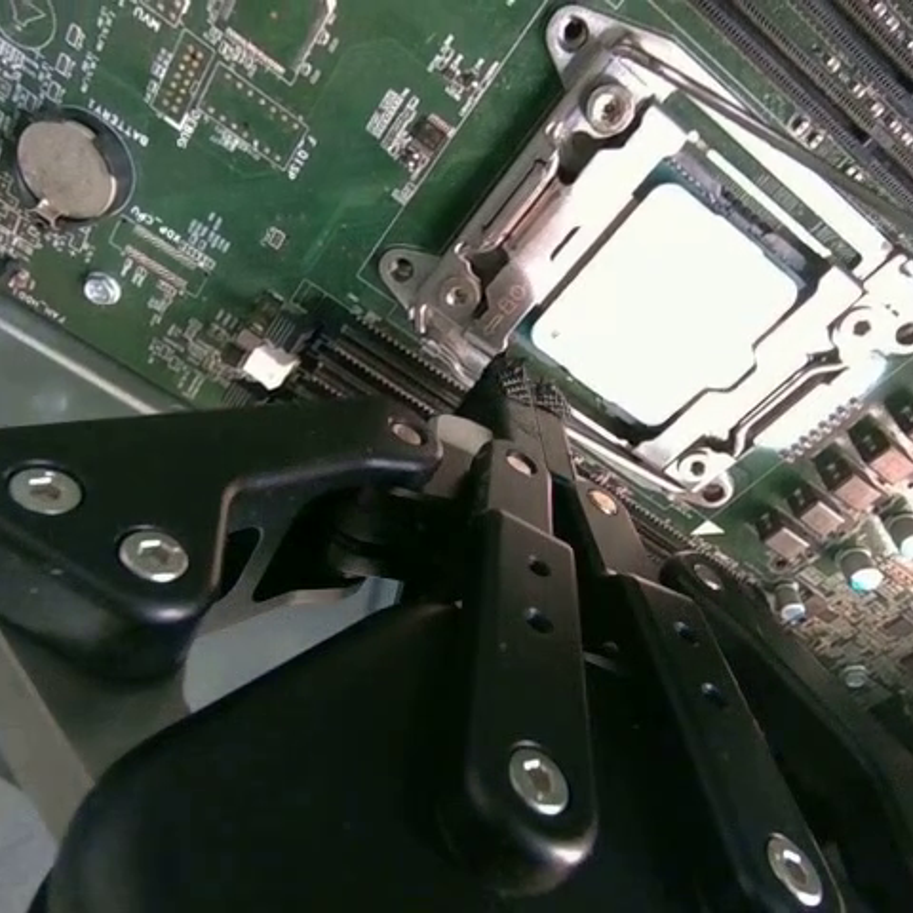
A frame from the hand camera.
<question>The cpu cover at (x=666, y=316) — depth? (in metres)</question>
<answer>roughly 0.154 m</answer>
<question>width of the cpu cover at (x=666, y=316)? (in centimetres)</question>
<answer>roughly 4.3 cm</answer>
